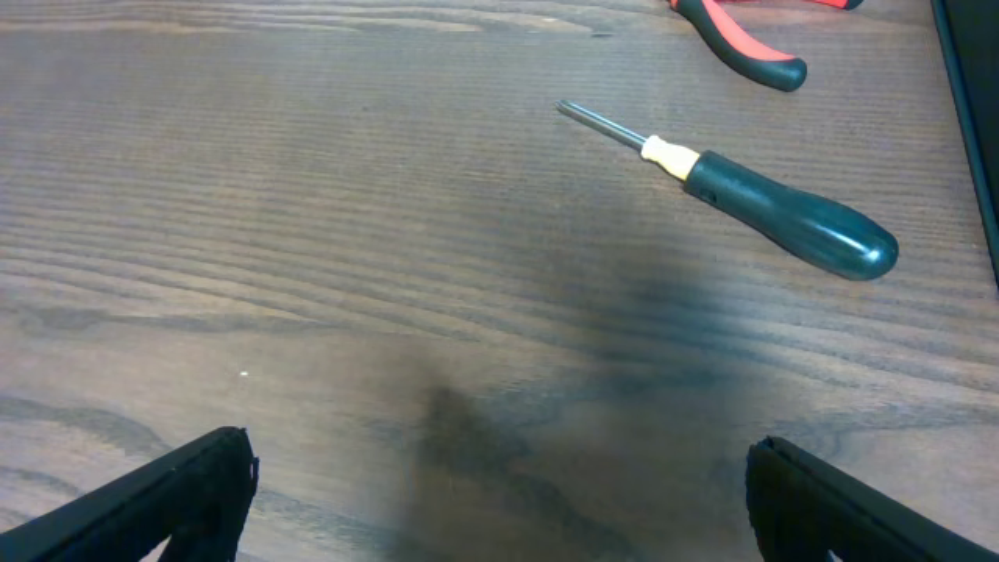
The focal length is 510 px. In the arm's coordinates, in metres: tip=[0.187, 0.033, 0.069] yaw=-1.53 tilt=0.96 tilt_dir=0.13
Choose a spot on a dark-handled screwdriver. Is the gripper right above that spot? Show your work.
Dark-handled screwdriver: at (809, 224)
Where the gripper would land: (531, 503)
Error right in the image: about 0.104 m
Error up in the image: about 0.090 m
Image right, in the arm's axes = (cos(yaw), sin(yaw)) = (cos(-1.53), sin(-1.53)) = (0.041, -0.999)
Image up, in the arm's axes = (-sin(yaw), cos(yaw)) = (0.999, 0.041)
Move = error right * image right + error up * image up = 0.104 * (0.041, -0.999) + 0.090 * (0.999, 0.041) = (0.094, -0.100) m
New position = tip + move = (0.187, 0.033) + (0.094, -0.100) = (0.281, -0.067) m
Distance to move = sqrt(0.094^2 + (-0.100)^2) = 0.137 m
Lined up (within 0.02 m)? 0.137 >= 0.02, so no
